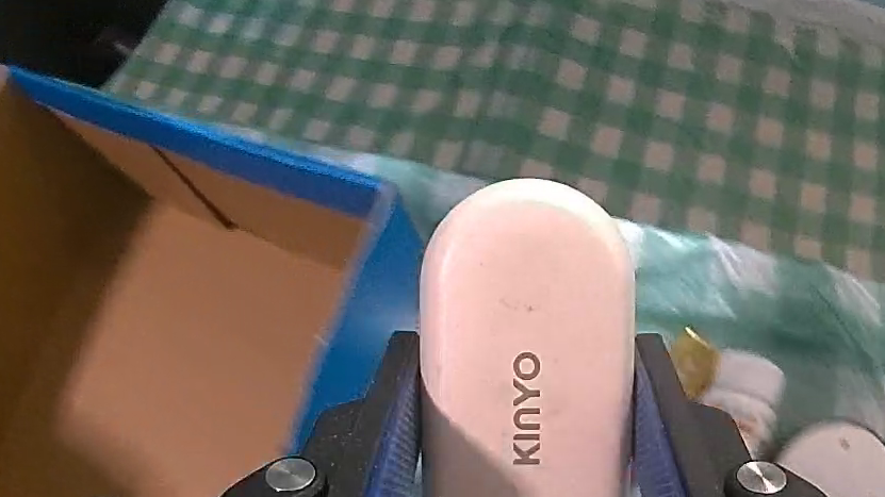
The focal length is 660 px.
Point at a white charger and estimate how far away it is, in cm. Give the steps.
Location: (525, 270)
Endpoints: (422, 386), (632, 386)
Size in the image = 632 - 422 = 210 px
Real size ≈ 3.3 cm
Distance = focal length × real size / size in the image = 660 × 3.3 / 210 = 10.4 cm
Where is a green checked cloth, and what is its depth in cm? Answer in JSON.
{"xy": [690, 112], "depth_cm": 72.5}
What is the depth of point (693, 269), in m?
0.290
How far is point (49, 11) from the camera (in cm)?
88.8
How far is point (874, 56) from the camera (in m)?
0.729
